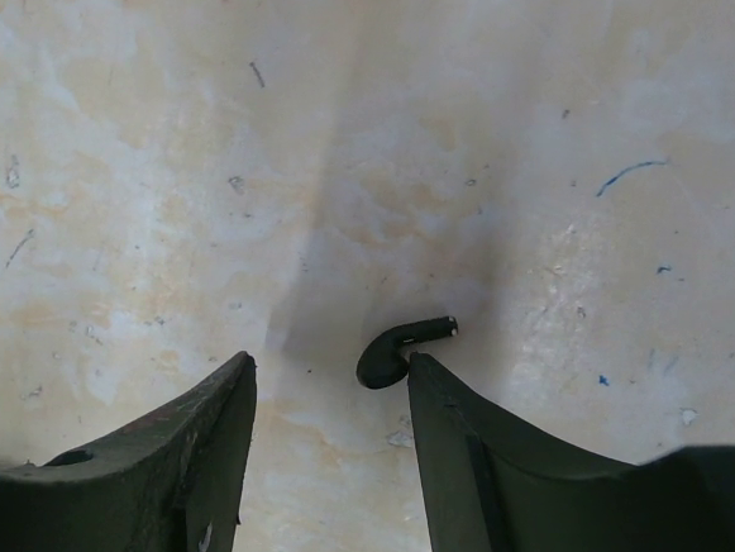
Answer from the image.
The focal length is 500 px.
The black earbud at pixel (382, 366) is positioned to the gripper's right.
